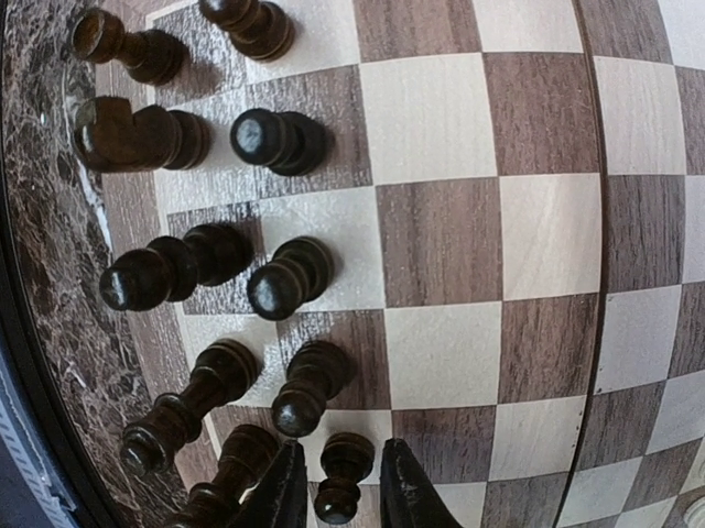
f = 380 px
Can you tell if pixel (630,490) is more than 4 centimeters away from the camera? Yes
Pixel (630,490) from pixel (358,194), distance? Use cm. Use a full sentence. From pixel (630,490) to pixel (358,194) it is 14.1 centimeters.
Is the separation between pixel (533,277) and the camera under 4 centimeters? No
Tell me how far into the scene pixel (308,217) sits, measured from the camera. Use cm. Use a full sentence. From where the picture was taken, pixel (308,217) is about 9.3 centimeters away.
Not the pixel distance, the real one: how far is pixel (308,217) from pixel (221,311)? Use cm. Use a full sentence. The distance from pixel (308,217) to pixel (221,311) is 3.8 centimeters.
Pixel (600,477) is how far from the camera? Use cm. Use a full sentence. Looking through the camera, pixel (600,477) is about 9.3 centimeters away.
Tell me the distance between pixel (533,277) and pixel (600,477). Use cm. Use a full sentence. Pixel (533,277) and pixel (600,477) are 8.1 centimeters apart.
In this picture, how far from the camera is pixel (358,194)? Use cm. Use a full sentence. The distance between the camera and pixel (358,194) comes out to 8.9 centimeters.
